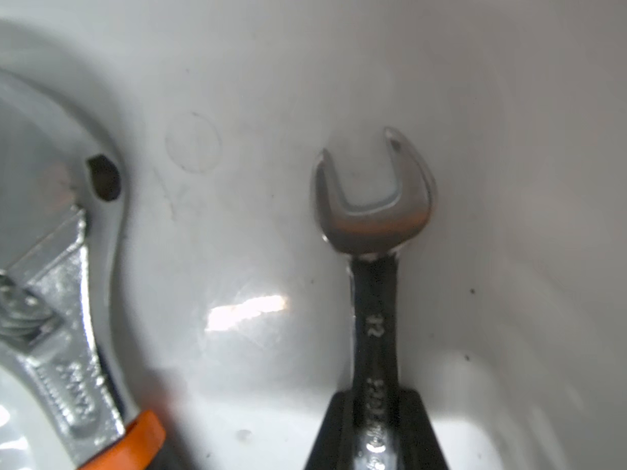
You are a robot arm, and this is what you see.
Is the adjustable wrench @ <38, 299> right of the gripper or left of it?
left
